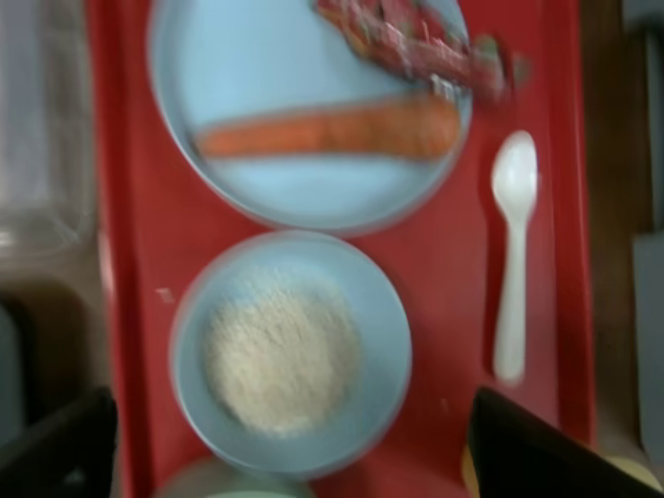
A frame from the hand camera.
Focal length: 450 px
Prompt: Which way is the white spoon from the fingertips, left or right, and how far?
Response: right by 14.0cm

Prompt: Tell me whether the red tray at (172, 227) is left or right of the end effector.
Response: left

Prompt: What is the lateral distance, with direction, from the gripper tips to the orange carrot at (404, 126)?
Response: right by 5.8cm

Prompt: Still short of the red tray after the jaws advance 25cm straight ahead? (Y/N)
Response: N

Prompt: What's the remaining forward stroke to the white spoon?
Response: approximately 20.9cm

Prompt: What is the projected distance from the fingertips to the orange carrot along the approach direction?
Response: approximately 17.4cm

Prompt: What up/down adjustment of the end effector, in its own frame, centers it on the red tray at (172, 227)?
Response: down by 2.7cm

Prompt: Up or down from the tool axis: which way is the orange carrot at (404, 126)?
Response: up

